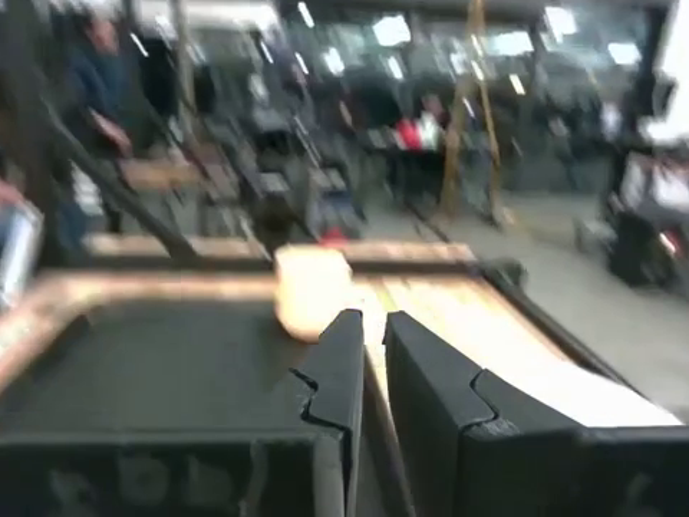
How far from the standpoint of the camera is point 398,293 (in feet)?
2.435

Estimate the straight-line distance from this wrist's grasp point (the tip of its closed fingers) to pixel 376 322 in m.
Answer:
0.540

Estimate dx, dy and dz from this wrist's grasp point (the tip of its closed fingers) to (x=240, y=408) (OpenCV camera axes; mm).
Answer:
(-108, 125, 336)

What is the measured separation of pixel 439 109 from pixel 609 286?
2.107 m

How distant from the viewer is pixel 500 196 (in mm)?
4544

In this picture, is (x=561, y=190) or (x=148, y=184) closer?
(x=148, y=184)

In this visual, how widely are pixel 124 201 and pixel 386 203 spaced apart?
12.995ft

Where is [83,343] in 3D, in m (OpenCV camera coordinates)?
(-0.302, 0.099, 0.535)

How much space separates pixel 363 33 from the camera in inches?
159.99

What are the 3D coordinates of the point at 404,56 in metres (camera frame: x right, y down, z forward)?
(0.523, -1.781, 4.126)

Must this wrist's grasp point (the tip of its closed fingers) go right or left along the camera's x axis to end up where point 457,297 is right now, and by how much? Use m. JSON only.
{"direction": "right", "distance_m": 0.167}

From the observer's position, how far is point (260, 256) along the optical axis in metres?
0.790

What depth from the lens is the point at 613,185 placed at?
12.750ft

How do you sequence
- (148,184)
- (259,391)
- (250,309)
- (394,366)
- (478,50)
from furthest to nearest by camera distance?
(478,50) → (148,184) → (250,309) → (259,391) → (394,366)

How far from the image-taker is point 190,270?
0.751 meters

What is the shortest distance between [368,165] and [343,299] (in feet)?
13.005

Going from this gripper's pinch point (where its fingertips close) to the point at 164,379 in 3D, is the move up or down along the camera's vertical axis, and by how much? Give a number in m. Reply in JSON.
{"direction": "down", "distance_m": 0.107}

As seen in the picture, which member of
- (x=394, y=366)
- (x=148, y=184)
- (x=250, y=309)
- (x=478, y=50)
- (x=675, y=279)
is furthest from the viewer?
(x=478, y=50)

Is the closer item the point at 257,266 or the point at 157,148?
the point at 257,266

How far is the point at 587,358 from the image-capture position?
0.554 m

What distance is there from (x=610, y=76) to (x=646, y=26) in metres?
0.475

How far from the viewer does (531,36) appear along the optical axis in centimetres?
410.4

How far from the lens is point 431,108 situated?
424.2 centimetres

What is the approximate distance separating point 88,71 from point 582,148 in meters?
4.142

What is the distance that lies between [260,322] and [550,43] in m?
4.451

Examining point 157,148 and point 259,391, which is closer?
point 259,391

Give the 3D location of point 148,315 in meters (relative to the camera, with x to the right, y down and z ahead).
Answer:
(-0.257, 0.074, 0.609)
